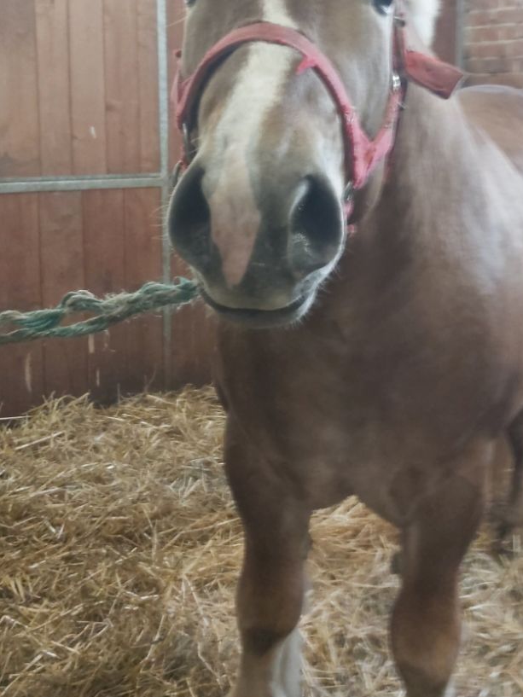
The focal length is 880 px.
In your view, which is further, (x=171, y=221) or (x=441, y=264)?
(x=441, y=264)

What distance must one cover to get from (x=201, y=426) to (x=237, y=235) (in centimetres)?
271

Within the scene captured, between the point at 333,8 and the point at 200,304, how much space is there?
3046mm

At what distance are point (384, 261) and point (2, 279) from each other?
255 centimetres

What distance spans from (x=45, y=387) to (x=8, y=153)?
3.18 ft

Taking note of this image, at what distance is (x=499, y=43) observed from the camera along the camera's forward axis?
167 inches

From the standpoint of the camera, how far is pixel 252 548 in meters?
1.75

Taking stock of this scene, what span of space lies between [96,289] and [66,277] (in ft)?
0.45

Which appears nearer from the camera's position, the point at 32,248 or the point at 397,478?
the point at 397,478

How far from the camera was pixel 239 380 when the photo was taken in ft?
5.10

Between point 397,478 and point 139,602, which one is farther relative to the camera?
point 139,602

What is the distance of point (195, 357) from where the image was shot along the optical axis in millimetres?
4075

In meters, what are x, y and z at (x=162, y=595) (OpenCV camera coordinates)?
(-0.25, 0.62, 2.38)

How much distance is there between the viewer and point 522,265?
1.63 m

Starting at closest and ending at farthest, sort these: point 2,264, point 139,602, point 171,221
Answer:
point 171,221, point 139,602, point 2,264

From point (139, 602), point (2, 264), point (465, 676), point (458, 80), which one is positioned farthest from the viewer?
point (2, 264)

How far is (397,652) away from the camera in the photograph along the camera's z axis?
167cm

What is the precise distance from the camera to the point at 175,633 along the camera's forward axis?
218 centimetres

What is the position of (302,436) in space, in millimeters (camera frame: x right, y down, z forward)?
(71, 145, 1514)

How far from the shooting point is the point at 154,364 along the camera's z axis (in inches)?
158

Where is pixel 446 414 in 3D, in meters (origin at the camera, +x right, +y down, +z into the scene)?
(0.31, 0.11, 1.46)

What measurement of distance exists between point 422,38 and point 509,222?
41 cm

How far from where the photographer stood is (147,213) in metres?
3.82
